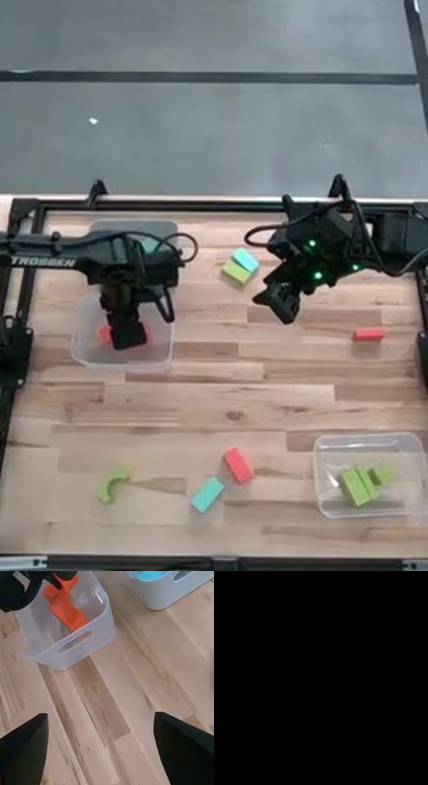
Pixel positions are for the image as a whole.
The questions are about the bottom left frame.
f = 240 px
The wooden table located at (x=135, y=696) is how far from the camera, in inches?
13.6in.
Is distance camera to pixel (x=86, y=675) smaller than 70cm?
Yes.
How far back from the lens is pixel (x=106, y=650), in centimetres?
38.0cm.
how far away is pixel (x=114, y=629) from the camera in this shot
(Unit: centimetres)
36.0cm.
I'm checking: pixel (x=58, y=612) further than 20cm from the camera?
Yes.
